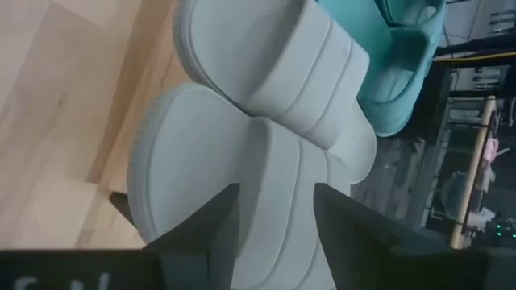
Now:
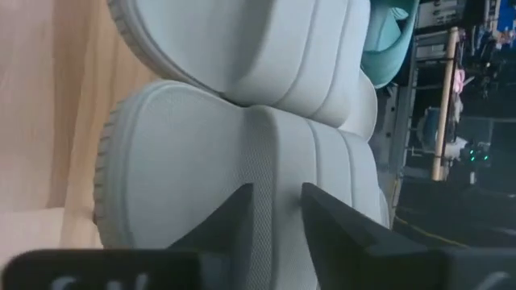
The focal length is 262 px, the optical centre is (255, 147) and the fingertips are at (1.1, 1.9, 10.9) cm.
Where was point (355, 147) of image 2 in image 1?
[335, 170]
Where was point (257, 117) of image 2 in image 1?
[258, 126]
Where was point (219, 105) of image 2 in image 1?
[232, 111]
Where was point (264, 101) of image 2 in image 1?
[267, 114]
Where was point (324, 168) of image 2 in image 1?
[302, 180]
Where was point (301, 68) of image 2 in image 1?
[300, 95]
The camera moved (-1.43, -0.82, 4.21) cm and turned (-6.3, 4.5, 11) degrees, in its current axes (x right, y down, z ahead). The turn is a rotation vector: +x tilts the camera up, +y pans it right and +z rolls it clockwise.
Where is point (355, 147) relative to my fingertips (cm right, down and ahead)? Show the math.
Same point in image 1: (335, 170)
Lens distortion: small
With the camera's turn undone = (335, 170) rotated by (6.3, -4.5, -11) degrees = (313, 128)
Shift in x = 313 - 355 = -42 px
Pixels from centre = 313 - 255 = 58 px
Depth = (focal length * move right - pixels from centre * move ahead) / shift = (262 * (-1.43) - 58 * 4.21) / (-42) = (-374.66 - 244.18) / (-42) = -618.84 / (-42) = 14.7 cm
Right of the camera = (x - centre x) * depth / focal length = (355 - 255) * 14.7 / 262 = 5.6 cm
Down from the camera = (y - centre y) * depth / focal length = (147 - 147) * 14.7 / 262 = 0.0 cm
From the fingertips = (right, down, depth) - fingertips = (5.6, 0.0, 14.7) - (1.1, 1.9, 10.9) = (4.5, -1.9, 3.8) cm
Between the fingers? no
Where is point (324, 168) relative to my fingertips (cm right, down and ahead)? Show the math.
Same point in image 1: (302, 180)
Lens distortion: small
With the camera's turn undone = (302, 180) rotated by (6.3, -4.5, -11) degrees = (283, 144)
Shift in x = 283 - 324 = -41 px
Pixels from centre = 283 - 255 = 28 px
Depth = (focal length * move right - pixels from centre * move ahead) / shift = (262 * (-1.43) - 28 * 4.21) / (-41) = (-374.66 - 117.88) / (-41) = -492.54 / (-41) = 12.0 cm
Right of the camera = (x - centre x) * depth / focal length = (324 - 255) * 12.0 / 262 = 3.2 cm
Down from the camera = (y - centre y) * depth / focal length = (168 - 147) * 12.0 / 262 = 1.0 cm
From the fingertips = (right, down, depth) - fingertips = (3.2, 1.0, 12.0) - (1.1, 1.9, 10.9) = (2.1, -0.9, 1.1) cm
Between the fingers? maybe
